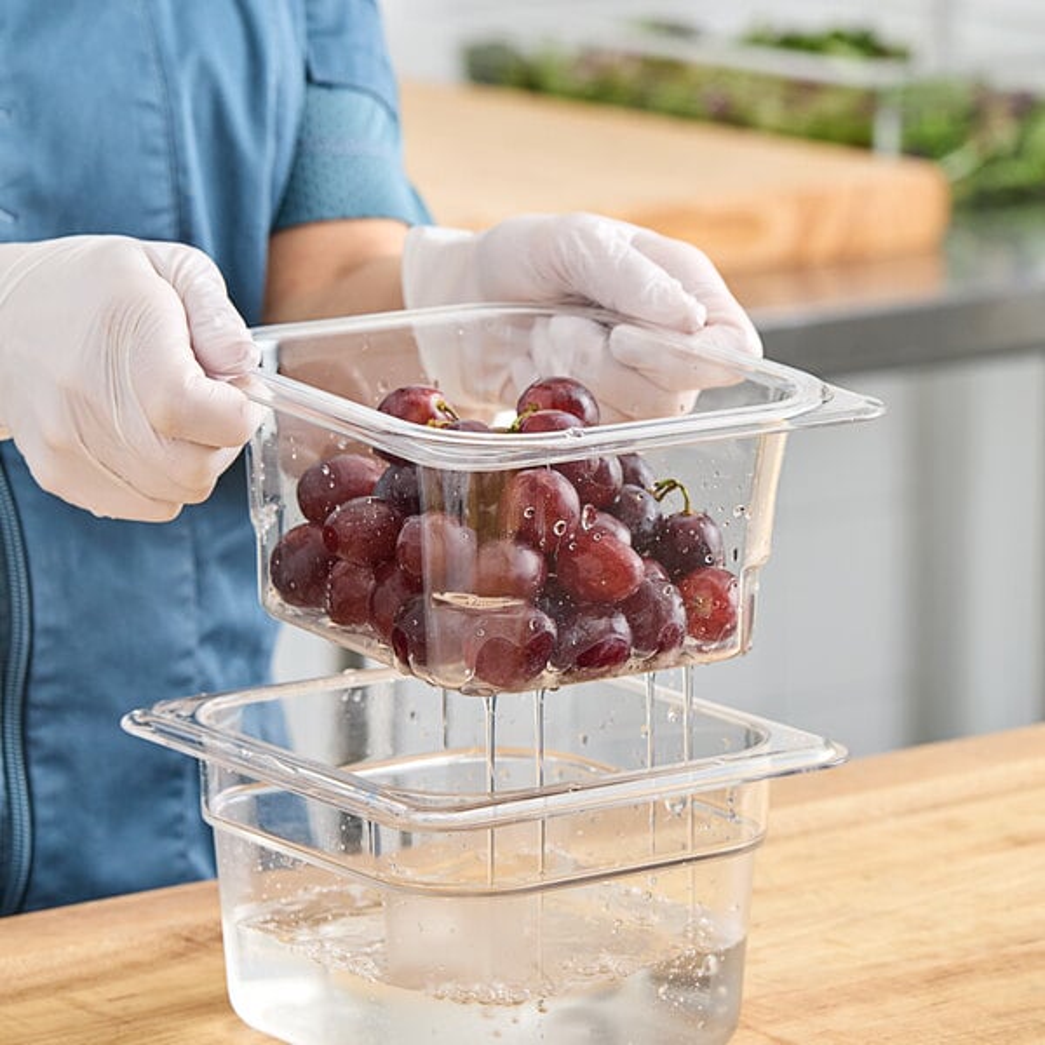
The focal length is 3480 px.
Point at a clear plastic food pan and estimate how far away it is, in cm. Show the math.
Location: (521, 488)
Edges: (255, 488), (871, 415)
Size in the image = √((871 − 255)² + (488 − 415)²) = 620 px
True size ≈ 18.5 cm
Depth = focal length × true size ÷ size in the image = 3480 × 18.5 ÷ 620 = 103.8 cm
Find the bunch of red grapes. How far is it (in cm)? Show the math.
Location: (507, 556)
Edges: (288, 532), (734, 580)
Size in the image = √((734 − 288)² + (580 − 532)²) = 449 px
True size ≈ 13.0 cm
Depth = focal length × true size ÷ size in the image = 3480 × 13.0 ÷ 449 = 100.8 cm
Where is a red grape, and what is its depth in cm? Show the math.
Location: (509, 647)
Edges: (467, 666), (554, 626)
Size in the image = √((554 − 467)² + (666 − 626)²) = 96 px
True size ≈ 2.8 cm
Depth = focal length × true size ÷ size in the image = 3480 × 2.8 ÷ 96 = 101.5 cm
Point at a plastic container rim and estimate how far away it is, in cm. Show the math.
Location: (467, 809)
Edges: (122, 725), (838, 761)
Size in the image = √((838 − 122)² + (761 − 725)²) = 717 px
True size ≈ 22.1 cm
Depth = focal length × true size ÷ size in the image = 3480 × 22.1 ÷ 717 = 107.3 cm
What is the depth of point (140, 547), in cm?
137.5
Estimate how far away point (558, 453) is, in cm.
98.9
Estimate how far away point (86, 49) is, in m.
1.33
